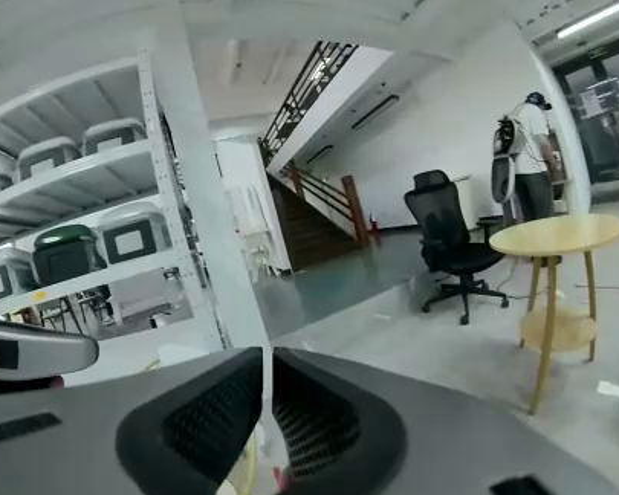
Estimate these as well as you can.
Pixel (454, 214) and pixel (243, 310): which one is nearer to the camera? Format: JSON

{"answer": "pixel (243, 310)"}

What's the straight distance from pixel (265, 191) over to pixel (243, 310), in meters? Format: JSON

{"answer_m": 2.40}

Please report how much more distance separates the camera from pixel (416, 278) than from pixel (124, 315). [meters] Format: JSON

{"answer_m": 0.62}

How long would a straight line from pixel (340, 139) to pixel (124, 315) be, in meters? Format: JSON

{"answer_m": 5.40}

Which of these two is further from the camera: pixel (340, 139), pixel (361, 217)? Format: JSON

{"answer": "pixel (340, 139)"}

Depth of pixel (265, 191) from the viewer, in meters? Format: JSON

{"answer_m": 3.31}

